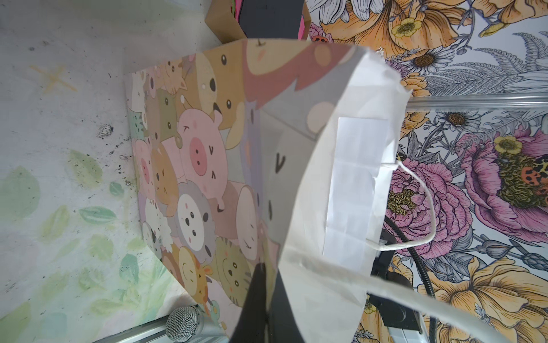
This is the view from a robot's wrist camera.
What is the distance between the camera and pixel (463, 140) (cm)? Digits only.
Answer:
69.8
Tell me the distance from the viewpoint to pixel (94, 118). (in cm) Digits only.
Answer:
21.2
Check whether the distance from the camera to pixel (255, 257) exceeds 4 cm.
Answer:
yes
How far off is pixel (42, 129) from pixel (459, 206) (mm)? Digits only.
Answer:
1030
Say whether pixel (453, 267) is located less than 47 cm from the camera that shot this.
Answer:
no
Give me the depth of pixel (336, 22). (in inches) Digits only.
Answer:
22.2
